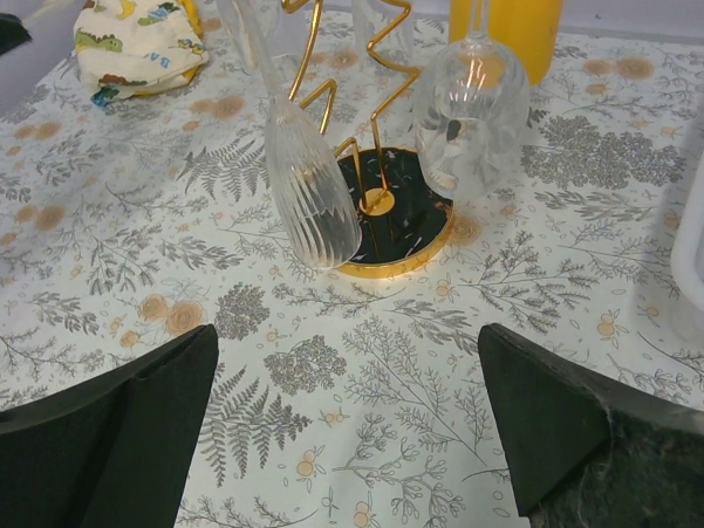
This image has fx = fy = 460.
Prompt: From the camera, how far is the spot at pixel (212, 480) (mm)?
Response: Approx. 368 millimeters.

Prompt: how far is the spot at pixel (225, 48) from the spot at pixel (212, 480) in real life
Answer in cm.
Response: Approx. 60.9 centimeters.

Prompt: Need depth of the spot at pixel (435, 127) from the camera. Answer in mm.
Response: Approx. 287 millimeters.

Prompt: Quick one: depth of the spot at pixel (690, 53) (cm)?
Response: Approx. 53.1 centimeters.

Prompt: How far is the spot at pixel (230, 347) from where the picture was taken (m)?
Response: Approx. 0.430 meters.

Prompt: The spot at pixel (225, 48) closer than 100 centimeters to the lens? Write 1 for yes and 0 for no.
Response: 1

